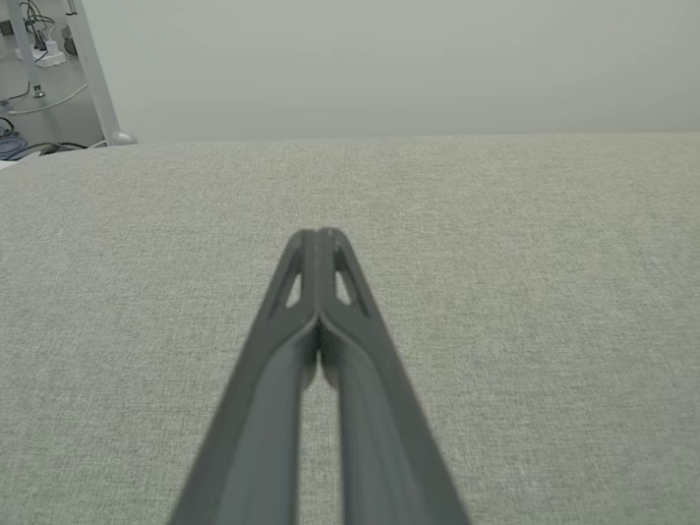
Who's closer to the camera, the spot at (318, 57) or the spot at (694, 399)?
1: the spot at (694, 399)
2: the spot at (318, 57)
1
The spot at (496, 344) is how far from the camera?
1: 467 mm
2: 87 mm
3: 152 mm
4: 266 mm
4
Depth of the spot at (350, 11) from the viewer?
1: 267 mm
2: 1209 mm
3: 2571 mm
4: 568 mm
4
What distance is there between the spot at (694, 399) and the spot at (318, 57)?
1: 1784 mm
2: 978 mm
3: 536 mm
3
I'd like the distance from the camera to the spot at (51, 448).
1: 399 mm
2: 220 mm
2
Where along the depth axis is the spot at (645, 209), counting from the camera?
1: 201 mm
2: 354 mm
2
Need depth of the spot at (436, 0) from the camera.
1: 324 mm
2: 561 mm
2
